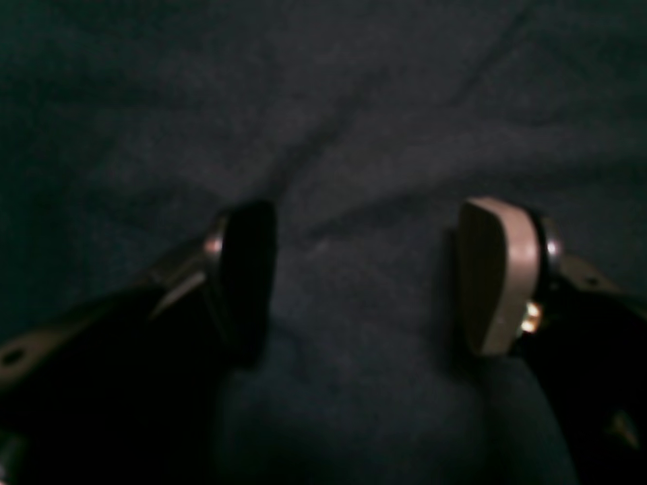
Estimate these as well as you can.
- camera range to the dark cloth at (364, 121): 5.2 inches
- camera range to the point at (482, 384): 4.7 inches
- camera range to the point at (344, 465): 4.7 inches
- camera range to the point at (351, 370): 4.8 inches
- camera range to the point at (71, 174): 5.4 inches
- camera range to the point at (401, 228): 4.9 inches
